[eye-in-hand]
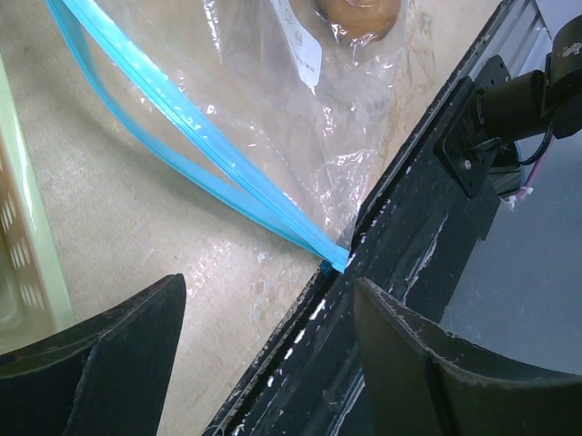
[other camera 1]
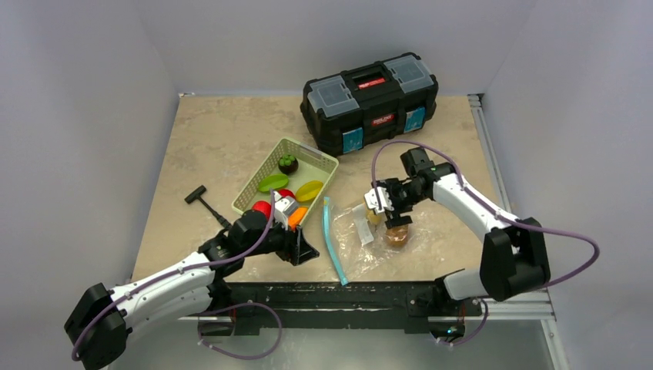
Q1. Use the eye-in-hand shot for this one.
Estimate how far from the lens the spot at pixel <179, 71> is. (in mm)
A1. About 235 millimetres.

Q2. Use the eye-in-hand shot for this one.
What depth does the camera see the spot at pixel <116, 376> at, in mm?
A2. About 87 millimetres.

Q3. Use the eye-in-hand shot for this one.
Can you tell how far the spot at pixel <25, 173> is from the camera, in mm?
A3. About 112 millimetres.

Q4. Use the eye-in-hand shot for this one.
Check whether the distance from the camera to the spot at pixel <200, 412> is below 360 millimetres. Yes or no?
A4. Yes.

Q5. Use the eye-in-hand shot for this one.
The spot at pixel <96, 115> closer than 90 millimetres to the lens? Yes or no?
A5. No.

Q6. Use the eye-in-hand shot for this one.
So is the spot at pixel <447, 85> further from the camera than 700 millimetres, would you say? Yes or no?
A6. No.

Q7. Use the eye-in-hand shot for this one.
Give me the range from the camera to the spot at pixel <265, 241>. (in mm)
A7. About 256 millimetres.

